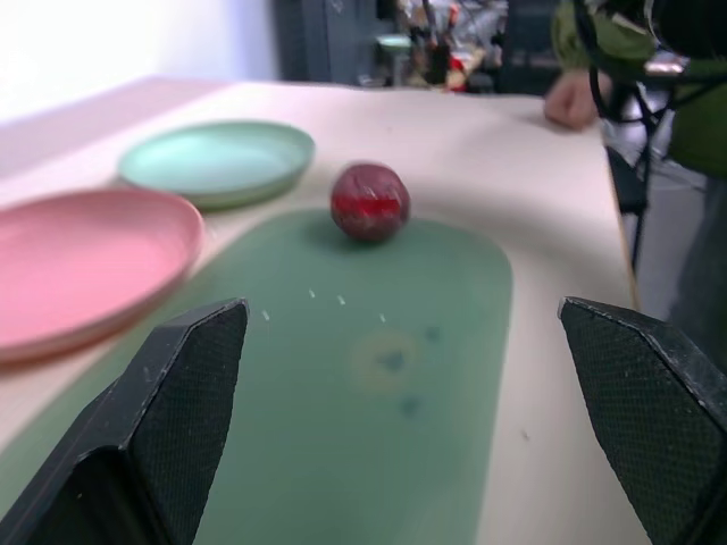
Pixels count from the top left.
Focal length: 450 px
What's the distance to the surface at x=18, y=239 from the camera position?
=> Around 34.9 centimetres.
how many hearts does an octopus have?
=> an octopus has three hearts.
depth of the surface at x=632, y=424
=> Around 7.5 centimetres.
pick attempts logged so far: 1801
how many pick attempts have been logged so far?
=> 1801 pick attempts have been logged so far.
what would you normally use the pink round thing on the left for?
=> it looks like a plate, so it's normally used for serving or holding food.
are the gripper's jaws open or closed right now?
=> wide open
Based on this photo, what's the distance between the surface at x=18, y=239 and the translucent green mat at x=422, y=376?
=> Around 33.5 centimetres.
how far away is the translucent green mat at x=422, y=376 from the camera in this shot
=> Around 23.5 centimetres.
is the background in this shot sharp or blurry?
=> the background is pretty blurry and out of focus.
